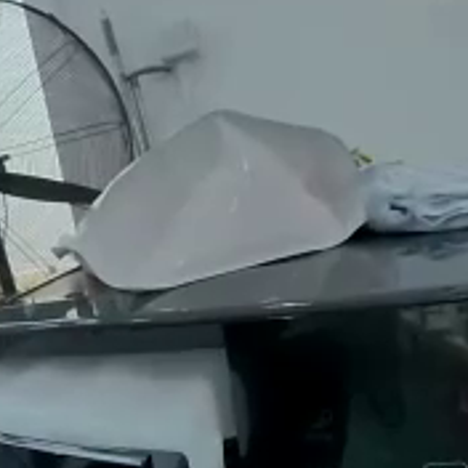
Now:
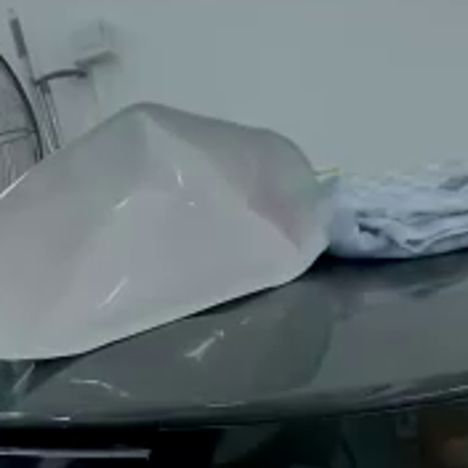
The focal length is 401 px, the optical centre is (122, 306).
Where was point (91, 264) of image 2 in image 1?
[180, 225]
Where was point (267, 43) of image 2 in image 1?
[345, 40]
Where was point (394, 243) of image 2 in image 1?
[416, 219]
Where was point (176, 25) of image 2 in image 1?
[258, 23]
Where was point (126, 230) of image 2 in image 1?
[206, 202]
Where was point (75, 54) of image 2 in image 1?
[163, 51]
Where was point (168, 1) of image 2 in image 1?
[250, 0]
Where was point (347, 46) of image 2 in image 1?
[423, 42]
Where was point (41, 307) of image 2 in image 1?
[144, 252]
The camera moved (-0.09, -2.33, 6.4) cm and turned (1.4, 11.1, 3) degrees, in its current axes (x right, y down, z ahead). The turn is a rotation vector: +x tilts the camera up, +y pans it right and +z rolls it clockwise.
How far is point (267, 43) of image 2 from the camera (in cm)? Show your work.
Match in image 1: (345, 40)
Lens distortion: too large to triangulate
Depth ≈ 66.4 cm
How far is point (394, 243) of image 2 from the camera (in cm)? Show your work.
Match in image 1: (416, 219)
Lens distortion: too large to triangulate
Depth ≈ 16.2 cm
